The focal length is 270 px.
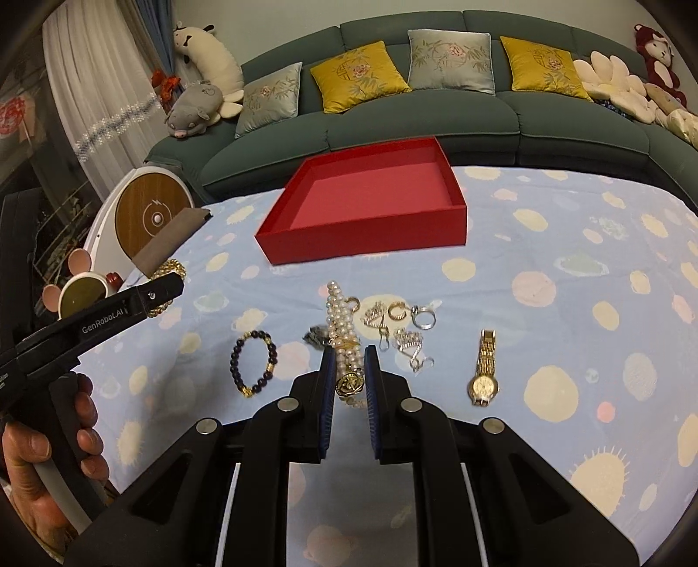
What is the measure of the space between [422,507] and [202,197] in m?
1.485

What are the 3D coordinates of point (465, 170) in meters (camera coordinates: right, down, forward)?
(0.190, -0.185, 0.384)

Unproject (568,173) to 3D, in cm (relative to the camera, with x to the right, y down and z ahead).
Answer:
(37.5, -18.7, 31.6)

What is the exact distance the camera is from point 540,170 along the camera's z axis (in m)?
0.338

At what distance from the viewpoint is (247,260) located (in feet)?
1.197

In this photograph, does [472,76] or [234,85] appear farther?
[234,85]

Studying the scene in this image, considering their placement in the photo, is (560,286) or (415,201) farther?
(415,201)

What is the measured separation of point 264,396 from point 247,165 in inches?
42.11

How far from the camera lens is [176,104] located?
945 millimetres

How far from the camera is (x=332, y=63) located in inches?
40.12

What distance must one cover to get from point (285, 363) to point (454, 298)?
163mm

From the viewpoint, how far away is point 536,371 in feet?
0.527

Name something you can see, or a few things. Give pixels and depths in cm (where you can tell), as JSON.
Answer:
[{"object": "bead bracelet", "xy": [254, 363]}, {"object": "gold watch", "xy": [484, 368], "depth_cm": 17.5}, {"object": "pearl bracelet", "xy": [341, 323]}, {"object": "tray", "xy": [367, 209]}]

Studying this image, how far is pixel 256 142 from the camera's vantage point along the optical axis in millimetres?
1024

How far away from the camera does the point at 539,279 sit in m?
0.213

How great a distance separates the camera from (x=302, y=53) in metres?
1.128

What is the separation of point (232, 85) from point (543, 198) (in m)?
1.886

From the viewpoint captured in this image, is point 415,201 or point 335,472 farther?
point 415,201
